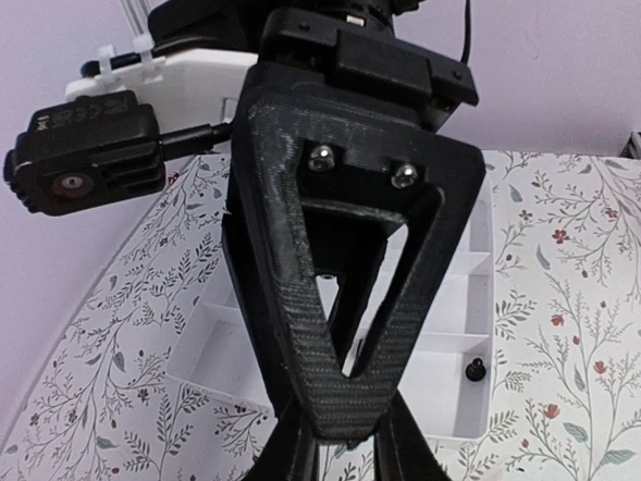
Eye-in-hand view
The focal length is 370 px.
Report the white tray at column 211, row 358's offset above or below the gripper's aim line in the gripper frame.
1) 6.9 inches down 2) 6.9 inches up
1
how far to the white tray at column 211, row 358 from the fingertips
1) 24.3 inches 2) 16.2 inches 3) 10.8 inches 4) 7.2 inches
3
